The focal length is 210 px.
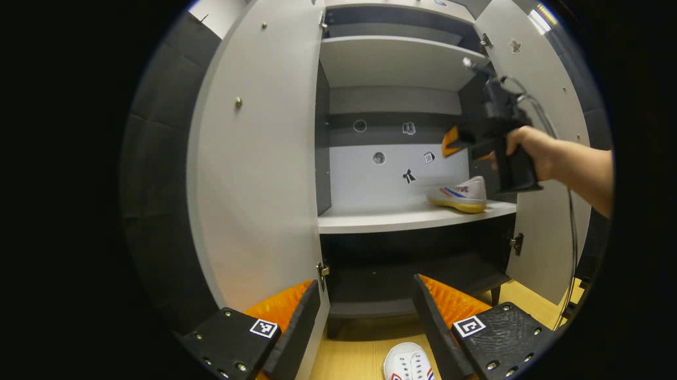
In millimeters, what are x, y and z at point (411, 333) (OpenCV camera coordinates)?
(144, 359, 326)

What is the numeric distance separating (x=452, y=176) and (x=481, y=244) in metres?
0.25

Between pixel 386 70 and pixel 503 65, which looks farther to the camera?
pixel 386 70

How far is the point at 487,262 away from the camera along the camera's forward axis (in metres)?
0.42

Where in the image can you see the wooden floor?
(346, 367)

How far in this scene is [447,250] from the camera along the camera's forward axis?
534mm

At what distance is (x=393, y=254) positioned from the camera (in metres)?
0.56

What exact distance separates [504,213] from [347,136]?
0.47m

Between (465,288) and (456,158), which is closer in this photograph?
(465,288)

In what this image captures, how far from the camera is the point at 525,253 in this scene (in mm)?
280

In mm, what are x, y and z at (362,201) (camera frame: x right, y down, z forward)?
(67, 36, 582)

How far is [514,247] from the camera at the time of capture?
32.2cm

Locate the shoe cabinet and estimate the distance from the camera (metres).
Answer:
(399,62), 0.442 metres

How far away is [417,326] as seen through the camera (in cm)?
34.6

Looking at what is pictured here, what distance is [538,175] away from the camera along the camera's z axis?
16.6cm

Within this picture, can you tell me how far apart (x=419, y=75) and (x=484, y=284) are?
0.66m

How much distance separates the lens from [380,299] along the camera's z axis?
359mm

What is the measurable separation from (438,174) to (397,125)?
20.4 cm

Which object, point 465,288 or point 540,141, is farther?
point 465,288
